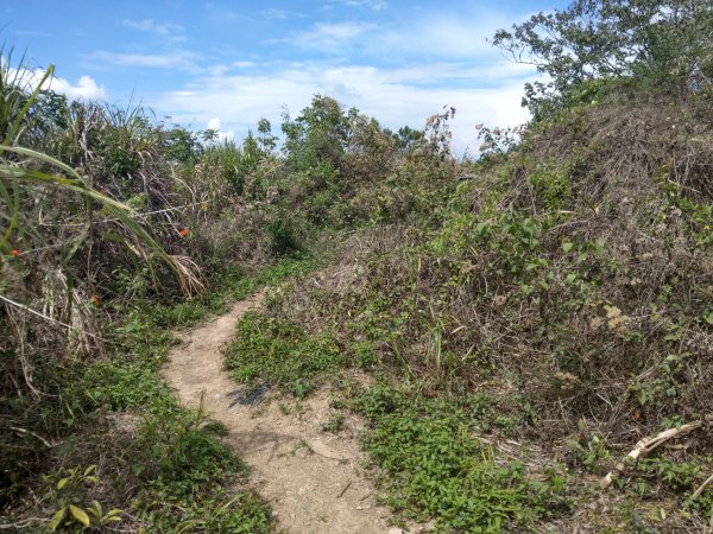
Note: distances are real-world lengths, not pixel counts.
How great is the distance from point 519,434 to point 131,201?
4.94m

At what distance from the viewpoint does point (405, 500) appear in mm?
3768

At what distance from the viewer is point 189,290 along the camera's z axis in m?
7.28

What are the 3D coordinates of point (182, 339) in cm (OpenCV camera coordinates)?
(-171, 72, 640)

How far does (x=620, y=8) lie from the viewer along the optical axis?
9289mm

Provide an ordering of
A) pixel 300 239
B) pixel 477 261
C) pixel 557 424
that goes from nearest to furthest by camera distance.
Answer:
pixel 557 424, pixel 477 261, pixel 300 239

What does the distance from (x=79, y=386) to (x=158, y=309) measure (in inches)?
93.5

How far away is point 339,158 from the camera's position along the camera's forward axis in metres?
10.8

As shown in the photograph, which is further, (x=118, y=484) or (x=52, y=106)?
(x=52, y=106)

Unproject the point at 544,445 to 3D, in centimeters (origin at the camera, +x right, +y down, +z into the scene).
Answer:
(122, 116, 422)

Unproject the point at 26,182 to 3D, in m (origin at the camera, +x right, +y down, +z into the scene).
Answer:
(-1.56, -0.40, 3.07)

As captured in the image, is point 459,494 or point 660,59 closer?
point 459,494

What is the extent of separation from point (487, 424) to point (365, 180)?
658 cm

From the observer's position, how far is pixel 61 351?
4262 mm

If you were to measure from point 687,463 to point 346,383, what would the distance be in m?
2.36

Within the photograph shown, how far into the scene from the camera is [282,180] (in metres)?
10.0

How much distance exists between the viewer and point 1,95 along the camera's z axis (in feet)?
11.7

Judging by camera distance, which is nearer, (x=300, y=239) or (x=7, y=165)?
(x=7, y=165)

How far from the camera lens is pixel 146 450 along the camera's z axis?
386 cm

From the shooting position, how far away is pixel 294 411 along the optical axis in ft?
16.0

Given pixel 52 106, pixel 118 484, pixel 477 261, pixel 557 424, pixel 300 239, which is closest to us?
pixel 118 484

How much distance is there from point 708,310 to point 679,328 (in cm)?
27

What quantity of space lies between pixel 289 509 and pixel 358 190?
22.5 ft
